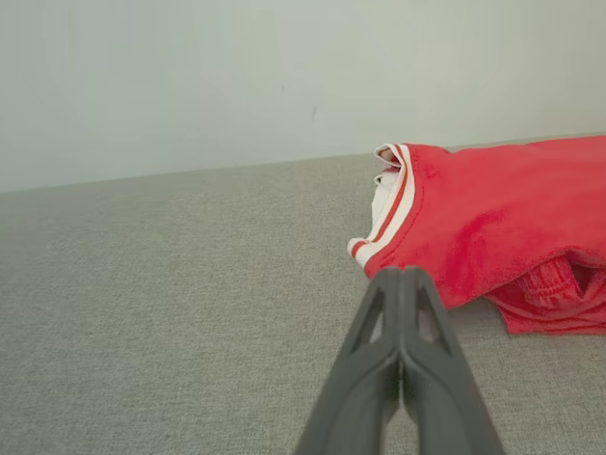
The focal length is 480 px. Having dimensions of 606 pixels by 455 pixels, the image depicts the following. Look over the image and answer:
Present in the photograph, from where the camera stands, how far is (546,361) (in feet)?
0.664

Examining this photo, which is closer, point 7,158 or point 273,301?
point 273,301

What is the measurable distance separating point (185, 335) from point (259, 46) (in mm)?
414

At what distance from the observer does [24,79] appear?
0.643 meters

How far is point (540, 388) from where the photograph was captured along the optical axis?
0.632 feet

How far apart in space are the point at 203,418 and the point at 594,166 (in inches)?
9.88

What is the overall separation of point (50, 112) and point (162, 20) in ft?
0.632

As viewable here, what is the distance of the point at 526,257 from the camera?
0.199 metres

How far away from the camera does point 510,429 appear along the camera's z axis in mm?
183

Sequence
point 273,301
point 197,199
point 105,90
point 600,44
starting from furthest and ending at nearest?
1. point 105,90
2. point 600,44
3. point 197,199
4. point 273,301

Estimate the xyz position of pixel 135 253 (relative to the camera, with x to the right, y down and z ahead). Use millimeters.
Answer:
(-106, 17, 340)

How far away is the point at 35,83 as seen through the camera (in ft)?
2.111

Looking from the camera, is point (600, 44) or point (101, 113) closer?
point (600, 44)

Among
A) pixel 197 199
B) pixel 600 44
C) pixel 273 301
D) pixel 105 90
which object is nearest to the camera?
pixel 273 301

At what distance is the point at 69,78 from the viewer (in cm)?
63.4

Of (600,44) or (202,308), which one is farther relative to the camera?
(600,44)

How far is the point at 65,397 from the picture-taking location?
253 mm

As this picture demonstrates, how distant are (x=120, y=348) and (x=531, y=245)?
21.3 cm

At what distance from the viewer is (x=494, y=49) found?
53.6 centimetres

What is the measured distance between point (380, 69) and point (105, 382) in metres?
0.455

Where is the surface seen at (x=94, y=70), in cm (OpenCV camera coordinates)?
(-24.0, -18.5, 62.5)

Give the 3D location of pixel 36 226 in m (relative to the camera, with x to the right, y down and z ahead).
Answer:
(-0.197, -0.001, 0.410)

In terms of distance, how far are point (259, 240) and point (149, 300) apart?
0.071 metres
